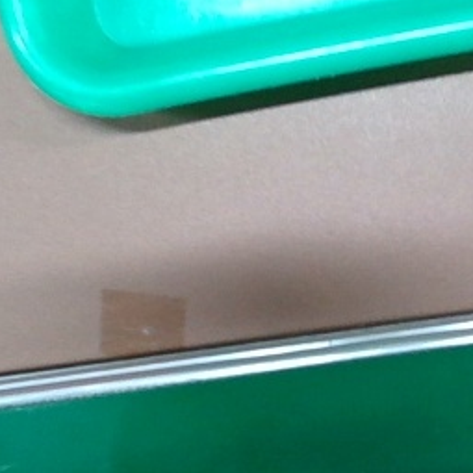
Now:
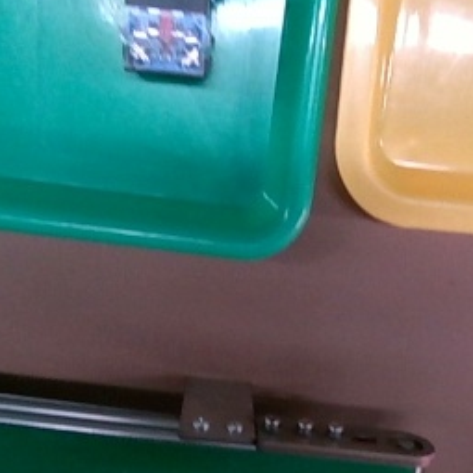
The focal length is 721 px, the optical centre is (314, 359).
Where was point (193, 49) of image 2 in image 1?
out of view
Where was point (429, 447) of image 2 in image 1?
out of view
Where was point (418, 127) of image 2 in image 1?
out of view
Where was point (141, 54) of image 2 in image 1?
out of view
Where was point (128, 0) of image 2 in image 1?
out of view
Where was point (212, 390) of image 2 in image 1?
out of view
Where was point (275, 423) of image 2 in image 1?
out of view
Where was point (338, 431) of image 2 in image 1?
out of view
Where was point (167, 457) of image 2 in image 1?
out of view
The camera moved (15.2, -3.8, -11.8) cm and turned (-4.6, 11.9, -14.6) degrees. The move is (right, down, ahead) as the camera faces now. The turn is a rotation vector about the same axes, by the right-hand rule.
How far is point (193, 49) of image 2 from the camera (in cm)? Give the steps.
Same point in image 1: out of view, so can't triangulate
Depth: about 29.4 cm
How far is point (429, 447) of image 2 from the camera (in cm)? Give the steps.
Same point in image 1: out of view, so can't triangulate
Depth: about 33.4 cm
